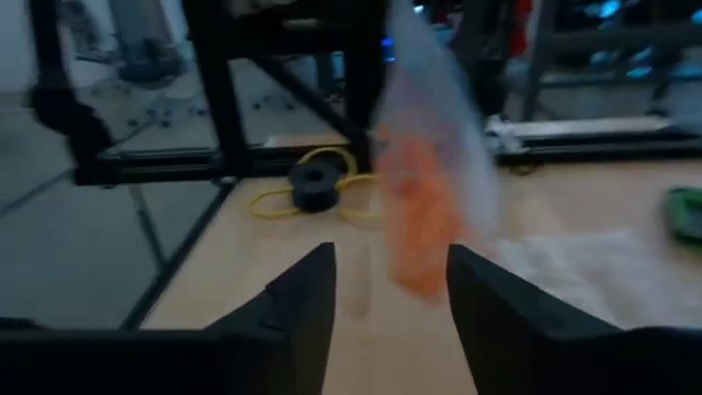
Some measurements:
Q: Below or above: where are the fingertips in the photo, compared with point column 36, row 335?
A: above
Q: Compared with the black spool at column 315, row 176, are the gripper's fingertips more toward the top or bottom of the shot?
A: bottom
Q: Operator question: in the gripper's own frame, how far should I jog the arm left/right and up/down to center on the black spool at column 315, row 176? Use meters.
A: left: 0.060, down: 0.083
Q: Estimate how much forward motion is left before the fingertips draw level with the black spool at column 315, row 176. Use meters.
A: 0.357
